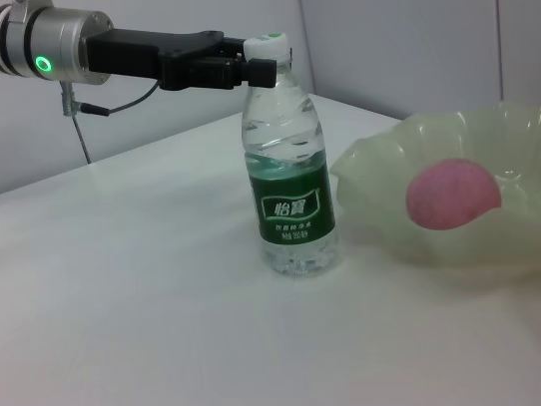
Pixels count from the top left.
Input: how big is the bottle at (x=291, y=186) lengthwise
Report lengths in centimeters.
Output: Roughly 18.1 centimeters.
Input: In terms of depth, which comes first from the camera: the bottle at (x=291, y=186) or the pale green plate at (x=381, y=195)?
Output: That would be the bottle.
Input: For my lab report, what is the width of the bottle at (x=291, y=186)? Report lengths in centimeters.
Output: I'd say 5.8 centimeters.
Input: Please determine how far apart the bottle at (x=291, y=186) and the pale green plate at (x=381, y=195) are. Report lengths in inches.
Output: Around 5.1 inches.
